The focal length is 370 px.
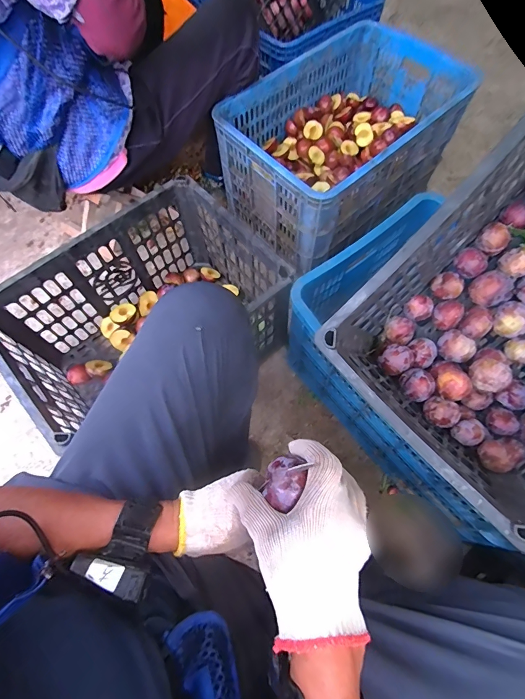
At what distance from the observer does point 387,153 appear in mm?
751

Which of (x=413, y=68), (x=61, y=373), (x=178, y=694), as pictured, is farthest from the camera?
(x=413, y=68)

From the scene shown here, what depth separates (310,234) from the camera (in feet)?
2.719

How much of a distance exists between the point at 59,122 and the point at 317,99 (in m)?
0.685

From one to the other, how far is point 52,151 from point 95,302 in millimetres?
304

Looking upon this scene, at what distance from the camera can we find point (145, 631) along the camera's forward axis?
319 millimetres

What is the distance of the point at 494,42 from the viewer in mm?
1402

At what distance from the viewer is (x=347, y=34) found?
0.925 metres

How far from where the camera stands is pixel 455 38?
1393mm

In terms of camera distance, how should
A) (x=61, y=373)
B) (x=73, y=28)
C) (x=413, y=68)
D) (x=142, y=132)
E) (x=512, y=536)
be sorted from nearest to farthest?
(x=512, y=536)
(x=73, y=28)
(x=142, y=132)
(x=61, y=373)
(x=413, y=68)

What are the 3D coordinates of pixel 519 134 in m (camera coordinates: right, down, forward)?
(0.292, -0.245, 0.419)

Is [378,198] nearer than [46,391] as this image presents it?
No

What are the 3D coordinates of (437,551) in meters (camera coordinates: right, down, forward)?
(0.328, 0.379, 0.690)

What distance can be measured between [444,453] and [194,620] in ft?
1.191

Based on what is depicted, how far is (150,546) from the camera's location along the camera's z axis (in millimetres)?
352

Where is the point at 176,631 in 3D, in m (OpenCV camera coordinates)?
(-0.077, 0.253, 0.330)

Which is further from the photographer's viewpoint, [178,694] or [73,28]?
[73,28]

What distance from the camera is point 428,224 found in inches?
17.87

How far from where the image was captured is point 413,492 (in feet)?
2.490

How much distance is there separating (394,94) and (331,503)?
112.2 cm

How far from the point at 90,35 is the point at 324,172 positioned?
0.591 metres

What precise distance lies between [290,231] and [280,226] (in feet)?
0.096

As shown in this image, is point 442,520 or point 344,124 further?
point 344,124
